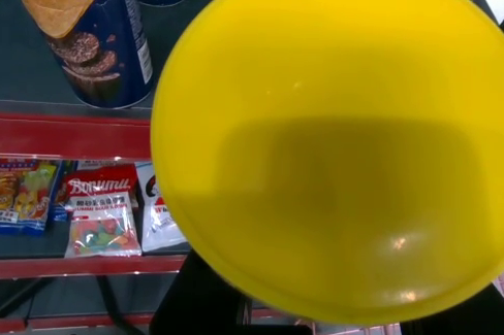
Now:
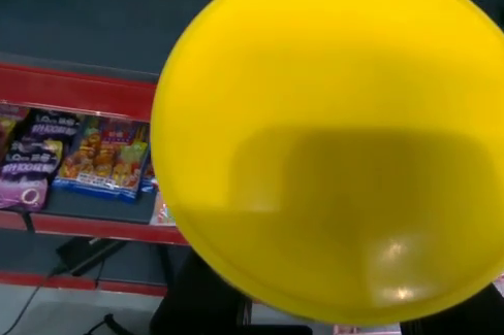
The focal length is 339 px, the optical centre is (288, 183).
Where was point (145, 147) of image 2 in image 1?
[53, 171]
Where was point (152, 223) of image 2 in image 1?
[67, 255]
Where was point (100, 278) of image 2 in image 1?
[30, 316]
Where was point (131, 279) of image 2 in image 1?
[67, 312]
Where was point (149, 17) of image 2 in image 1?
out of view
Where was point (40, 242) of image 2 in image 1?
out of view
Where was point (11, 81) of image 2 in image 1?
out of view
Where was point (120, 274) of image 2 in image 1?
[54, 308]
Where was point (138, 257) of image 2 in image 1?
[74, 286]
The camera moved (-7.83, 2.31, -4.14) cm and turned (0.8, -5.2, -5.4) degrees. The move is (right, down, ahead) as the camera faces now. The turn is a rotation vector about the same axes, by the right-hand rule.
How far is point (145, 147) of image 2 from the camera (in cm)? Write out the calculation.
Match in image 1: (53, 171)
Lens distortion: small
With the camera's turn undone = (53, 171) rotated by (-0.8, 5.2, 5.4) degrees = (98, 157)
Disparity in x = 98 - 145 = -47 px
Pixels from centre = 98 - 288 = -190 px
Depth = (focal length × move right - pixels from centre × move ahead) / disparity = (339 × (-7.83) - (-190) × (-4.14)) / (-47) = (-2654.37 - 786.6) / (-47) = -3440.97 / (-47) = 73.2 cm
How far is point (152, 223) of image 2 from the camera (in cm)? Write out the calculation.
Match in image 1: (67, 255)
Lens distortion: small
With the camera's turn undone = (67, 255) rotated by (-0.8, 5.2, 5.4) degrees = (102, 237)
Disparity in x = 102 - 152 = -50 px
Pixels from centre = 102 - 288 = -186 px
Depth = (focal length × move right - pixels from centre × move ahead) / disparity = (339 × (-7.83) - (-186) × (-4.14)) / (-50) = (-2654.37 - 770.04) / (-50) = -3424.41 / (-50) = 68.5 cm
